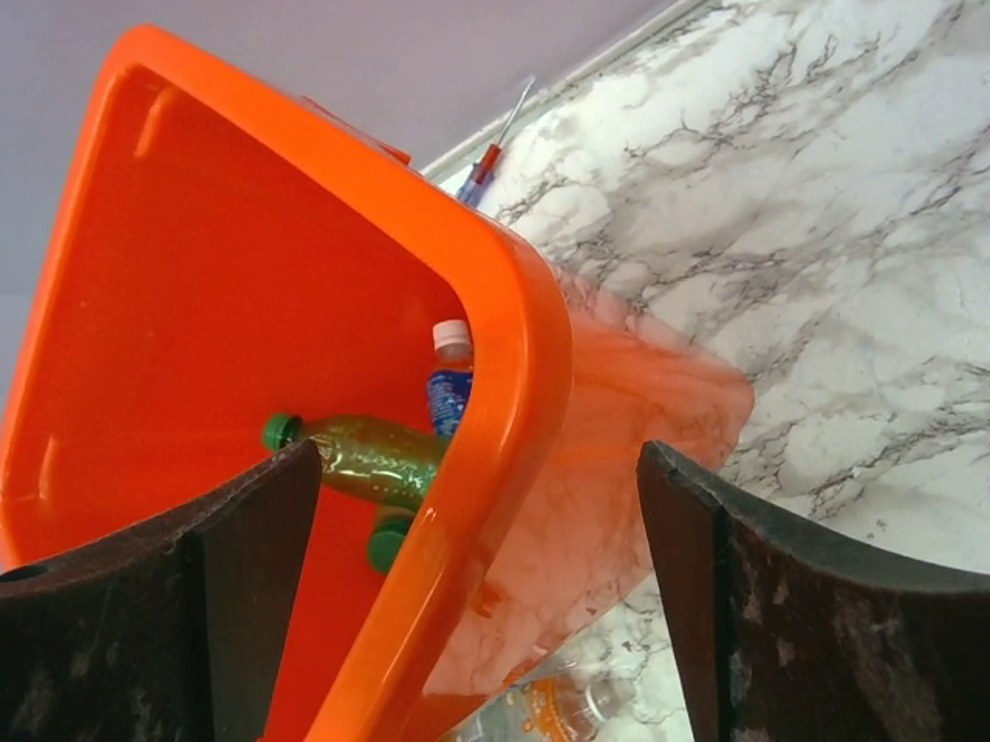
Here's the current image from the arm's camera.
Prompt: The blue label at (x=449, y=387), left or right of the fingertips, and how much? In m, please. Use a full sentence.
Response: Measured left/right from the fingertips, the blue label at (x=449, y=387) sits 0.033 meters left.

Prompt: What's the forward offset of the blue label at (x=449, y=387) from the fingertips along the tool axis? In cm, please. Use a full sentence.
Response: Moving straight along its axis, the tool tip reaches the level of the blue label at (x=449, y=387) after 22.0 centimeters.

